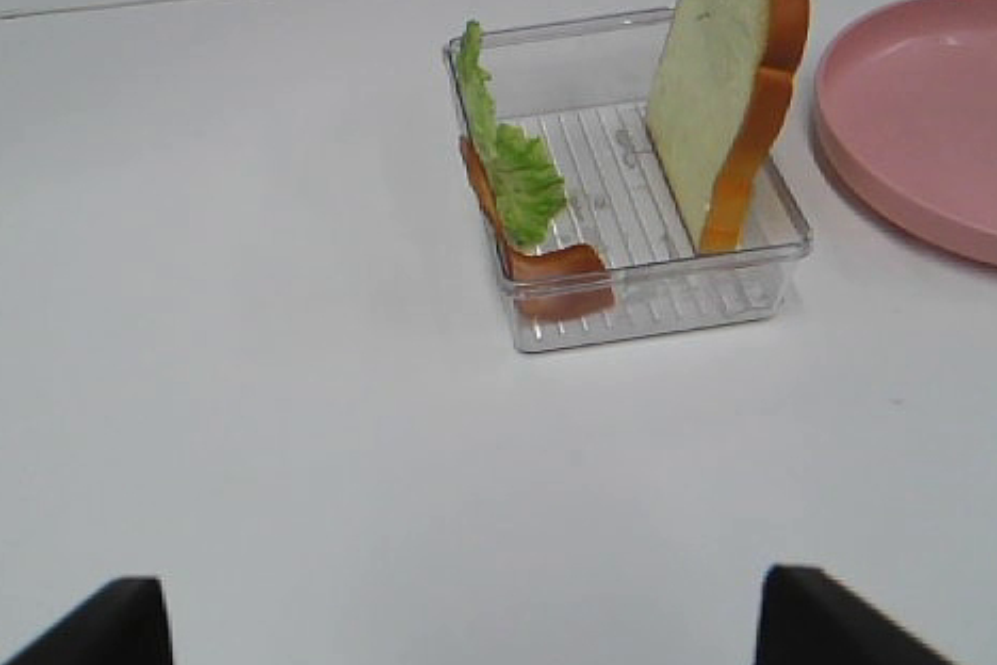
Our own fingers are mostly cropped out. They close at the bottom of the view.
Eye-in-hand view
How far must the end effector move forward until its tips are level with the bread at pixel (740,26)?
~367 millimeters

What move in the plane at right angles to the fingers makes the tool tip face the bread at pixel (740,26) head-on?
right 125 millimeters / up 49 millimeters

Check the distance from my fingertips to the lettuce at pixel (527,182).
~444 millimeters

